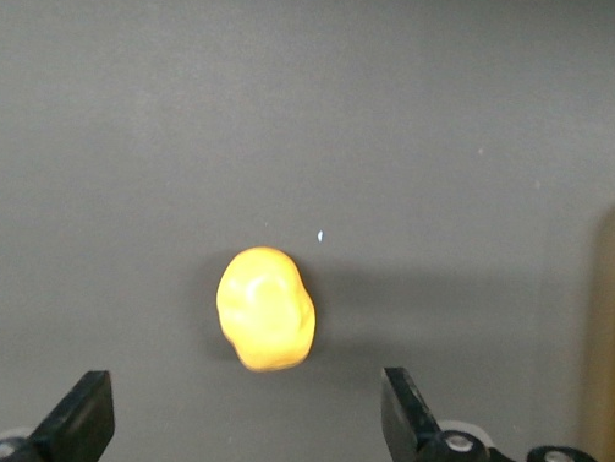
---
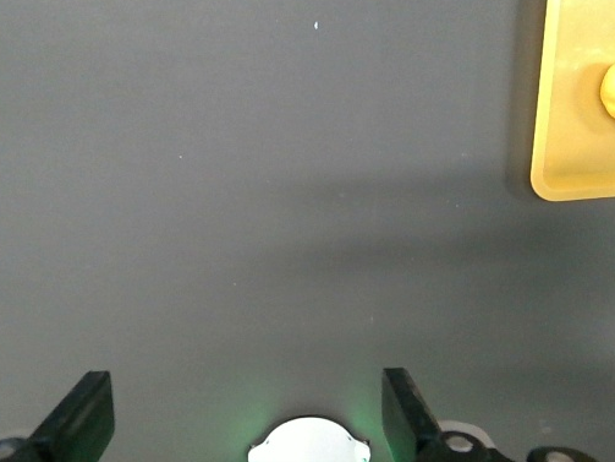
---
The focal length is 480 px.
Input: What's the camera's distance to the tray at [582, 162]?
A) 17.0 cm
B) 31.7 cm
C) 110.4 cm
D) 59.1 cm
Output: D)
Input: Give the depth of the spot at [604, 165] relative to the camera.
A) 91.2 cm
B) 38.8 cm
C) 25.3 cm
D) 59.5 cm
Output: D)
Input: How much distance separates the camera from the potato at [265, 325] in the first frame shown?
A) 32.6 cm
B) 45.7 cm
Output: A)
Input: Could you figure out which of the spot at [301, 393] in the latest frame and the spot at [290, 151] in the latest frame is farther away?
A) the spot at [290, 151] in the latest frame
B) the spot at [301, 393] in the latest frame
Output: B)
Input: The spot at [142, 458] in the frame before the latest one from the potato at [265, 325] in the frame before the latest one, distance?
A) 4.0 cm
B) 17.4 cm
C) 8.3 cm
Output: B)
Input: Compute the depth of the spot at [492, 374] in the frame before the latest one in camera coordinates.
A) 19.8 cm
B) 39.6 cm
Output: B)
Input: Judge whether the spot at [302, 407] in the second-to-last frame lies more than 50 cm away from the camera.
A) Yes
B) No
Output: B)
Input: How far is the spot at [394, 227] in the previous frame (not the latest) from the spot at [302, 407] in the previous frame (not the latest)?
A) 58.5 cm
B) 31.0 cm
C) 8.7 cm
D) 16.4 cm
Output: D)
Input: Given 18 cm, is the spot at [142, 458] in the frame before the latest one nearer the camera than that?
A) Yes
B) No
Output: B)
